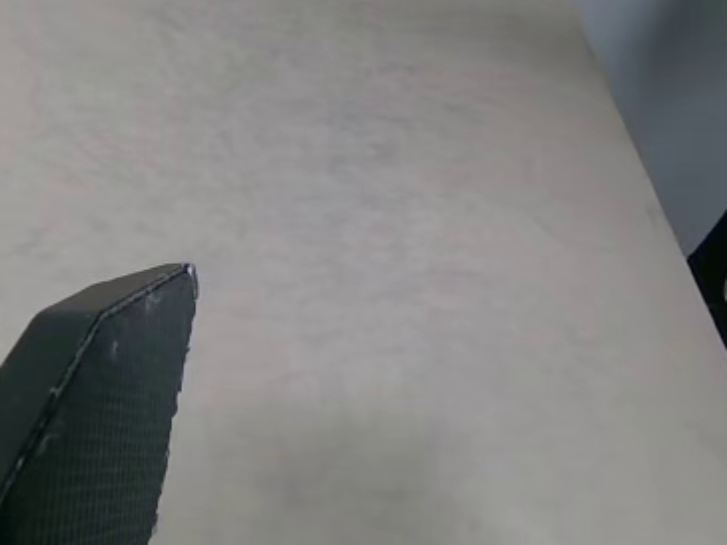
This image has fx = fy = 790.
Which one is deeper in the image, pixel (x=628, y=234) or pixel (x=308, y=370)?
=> When pixel (x=308, y=370) and pixel (x=628, y=234) are compared by camera distance, the farther is pixel (x=628, y=234).
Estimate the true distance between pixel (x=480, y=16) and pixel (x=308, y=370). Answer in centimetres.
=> From pixel (x=480, y=16) to pixel (x=308, y=370) it is 22.6 cm.
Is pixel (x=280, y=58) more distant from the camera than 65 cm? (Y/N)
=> N.
